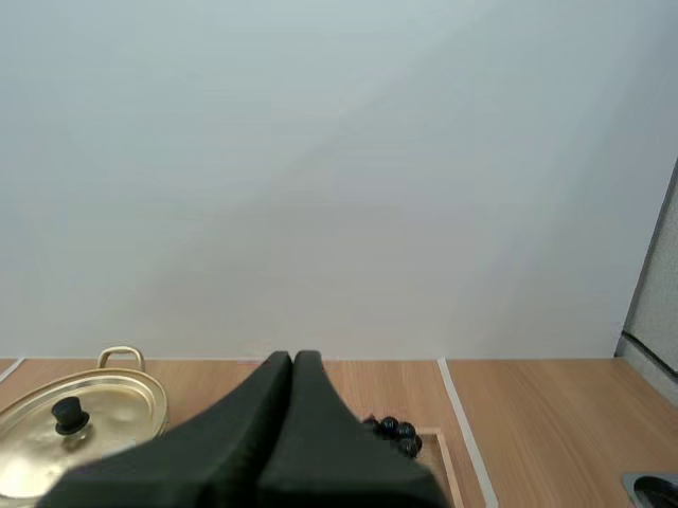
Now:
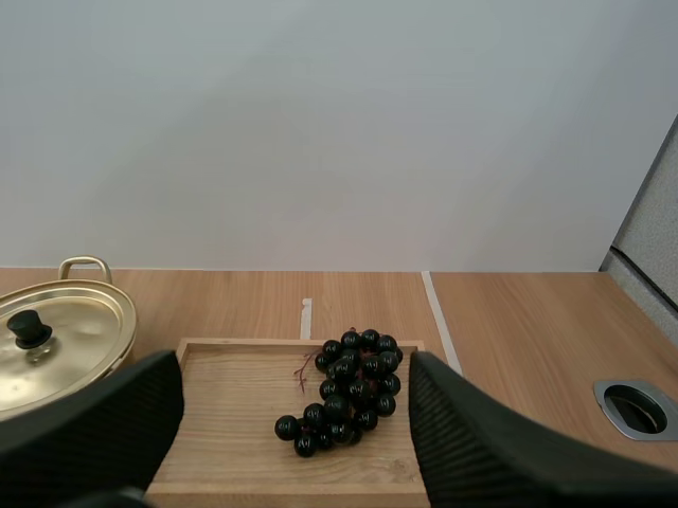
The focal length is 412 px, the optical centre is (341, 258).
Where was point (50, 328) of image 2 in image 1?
[87, 415]
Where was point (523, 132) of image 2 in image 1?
[522, 228]
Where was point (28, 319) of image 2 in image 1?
[70, 405]
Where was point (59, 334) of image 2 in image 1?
[95, 421]
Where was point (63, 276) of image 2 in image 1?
[101, 365]
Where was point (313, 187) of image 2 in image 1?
[332, 281]
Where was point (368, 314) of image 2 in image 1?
[386, 402]
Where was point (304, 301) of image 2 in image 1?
hidden
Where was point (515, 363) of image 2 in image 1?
[536, 452]
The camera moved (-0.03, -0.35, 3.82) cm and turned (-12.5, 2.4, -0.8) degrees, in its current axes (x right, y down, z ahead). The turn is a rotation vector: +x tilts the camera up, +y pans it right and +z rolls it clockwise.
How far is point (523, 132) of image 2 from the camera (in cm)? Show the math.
Match in image 1: (522, 228)
Lens distortion: small
With the camera's turn undone = (522, 228) rotated by (12.5, -2.4, 0.8) degrees = (509, 139)
Disparity in x = 509 - 523 = -14 px
Pixels from centre = 509 - 341 = 168 px
Depth = (focal length * move right - pixels from centre * move ahead) / disparity = (412 * (-0.03) - 168 * 3.82) / (-14) = (-12.36 - 641.76) / (-14) = -654.12 / (-14) = 46.7 cm
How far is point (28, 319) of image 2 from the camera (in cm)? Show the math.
Match in image 1: (70, 405)
Lens distortion: small
With the camera's turn undone = (70, 405) rotated by (12.5, -2.4, 0.8) degrees = (58, 308)
Disparity in x = 58 - 28 = 30 px
Pixels from centre = 58 - 341 = -283 px
Depth = (focal length * move right - pixels from centre * move ahead) / disparity = (412 * (-0.03) - (-283) * 3.82) / 30 = (-12.36 - (-1081.06)) / 30 = 1068.7 / 30 = 35.6 cm
